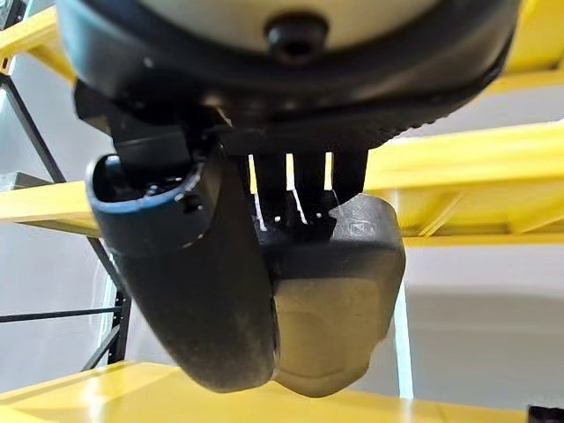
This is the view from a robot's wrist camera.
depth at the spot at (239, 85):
50 millimeters
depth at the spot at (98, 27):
44 millimeters
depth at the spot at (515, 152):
167 millimeters
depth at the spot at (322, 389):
129 millimeters
